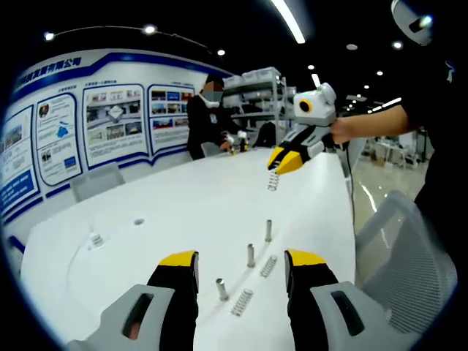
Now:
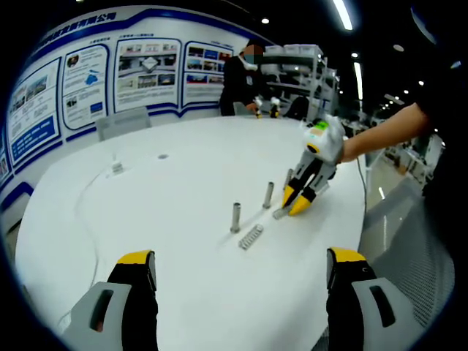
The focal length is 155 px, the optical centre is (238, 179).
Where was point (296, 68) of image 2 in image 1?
[257, 94]
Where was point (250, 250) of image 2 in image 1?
[244, 315]
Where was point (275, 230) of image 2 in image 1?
[266, 288]
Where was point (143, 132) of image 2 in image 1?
[117, 191]
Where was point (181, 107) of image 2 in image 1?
[152, 154]
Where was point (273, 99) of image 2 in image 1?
[239, 132]
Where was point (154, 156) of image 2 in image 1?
[130, 221]
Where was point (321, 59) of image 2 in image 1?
[279, 80]
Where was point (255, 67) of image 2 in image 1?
[217, 104]
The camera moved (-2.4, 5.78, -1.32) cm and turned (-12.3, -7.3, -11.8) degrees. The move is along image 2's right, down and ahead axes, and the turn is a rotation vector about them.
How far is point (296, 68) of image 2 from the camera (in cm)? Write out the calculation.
Match in image 1: (257, 94)
Lens distortion: too large to triangulate
Depth ≈ 280.6 cm
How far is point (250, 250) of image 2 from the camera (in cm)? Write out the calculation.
Match in image 1: (244, 315)
Lens distortion: too large to triangulate
Depth ≈ 22.6 cm
